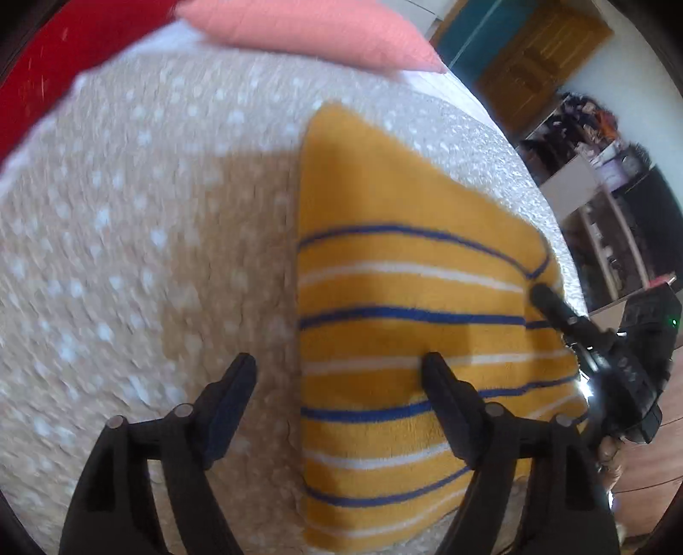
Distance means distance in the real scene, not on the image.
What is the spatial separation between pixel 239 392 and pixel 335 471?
5.0 cm

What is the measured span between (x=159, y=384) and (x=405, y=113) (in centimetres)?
40.5

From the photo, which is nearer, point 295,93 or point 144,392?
point 144,392

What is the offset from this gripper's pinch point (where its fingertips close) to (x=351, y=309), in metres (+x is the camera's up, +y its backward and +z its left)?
(0.026, 0.027, -0.006)

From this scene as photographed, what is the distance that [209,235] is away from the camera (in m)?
0.152

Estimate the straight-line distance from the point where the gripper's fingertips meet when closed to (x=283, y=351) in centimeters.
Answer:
3.3

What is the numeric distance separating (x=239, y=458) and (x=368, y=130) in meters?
0.216

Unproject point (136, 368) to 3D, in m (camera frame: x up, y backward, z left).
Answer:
(-0.046, -0.110, 0.113)

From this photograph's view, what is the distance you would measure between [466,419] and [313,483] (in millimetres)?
71

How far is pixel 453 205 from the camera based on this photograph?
141mm

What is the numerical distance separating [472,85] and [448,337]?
3.326 meters

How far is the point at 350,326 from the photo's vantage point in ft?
0.333

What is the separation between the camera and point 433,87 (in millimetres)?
444

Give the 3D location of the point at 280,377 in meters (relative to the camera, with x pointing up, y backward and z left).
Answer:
(-0.050, -0.135, 0.032)

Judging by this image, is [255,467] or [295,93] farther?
[295,93]

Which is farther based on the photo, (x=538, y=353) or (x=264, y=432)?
(x=538, y=353)

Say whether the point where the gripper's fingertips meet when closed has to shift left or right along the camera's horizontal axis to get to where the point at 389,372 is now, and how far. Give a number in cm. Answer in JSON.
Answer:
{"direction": "right", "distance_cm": 2.0}

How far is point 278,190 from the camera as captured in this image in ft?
0.602

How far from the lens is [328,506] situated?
0.273 ft

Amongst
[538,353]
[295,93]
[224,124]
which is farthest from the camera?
[295,93]

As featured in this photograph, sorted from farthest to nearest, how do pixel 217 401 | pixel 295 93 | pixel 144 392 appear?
pixel 295 93, pixel 144 392, pixel 217 401

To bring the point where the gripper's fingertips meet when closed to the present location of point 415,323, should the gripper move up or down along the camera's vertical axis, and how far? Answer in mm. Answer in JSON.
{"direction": "up", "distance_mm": 19}

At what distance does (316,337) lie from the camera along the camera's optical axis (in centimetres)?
10.6

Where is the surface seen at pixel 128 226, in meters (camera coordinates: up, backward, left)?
(0.041, -0.135, 0.144)

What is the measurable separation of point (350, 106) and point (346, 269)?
0.259 meters

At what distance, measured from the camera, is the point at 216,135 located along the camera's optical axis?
18.5cm

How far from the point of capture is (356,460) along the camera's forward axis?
0.281 ft
